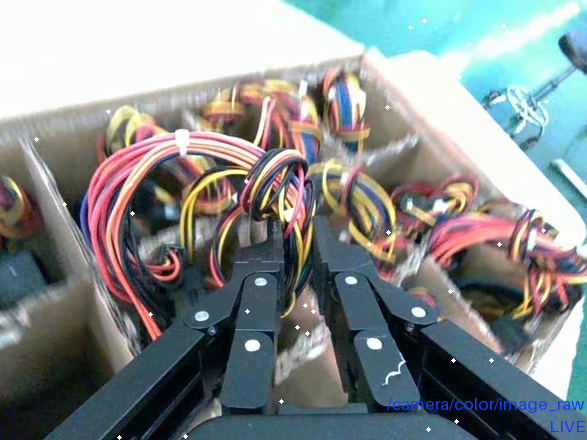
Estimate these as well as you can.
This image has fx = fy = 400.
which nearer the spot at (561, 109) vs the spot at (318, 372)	the spot at (318, 372)
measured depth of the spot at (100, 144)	9 inches
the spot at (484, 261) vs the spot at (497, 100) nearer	the spot at (484, 261)
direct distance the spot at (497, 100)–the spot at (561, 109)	31 inches
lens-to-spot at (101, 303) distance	7 inches
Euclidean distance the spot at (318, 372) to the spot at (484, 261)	7 inches
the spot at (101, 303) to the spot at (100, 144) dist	4 inches
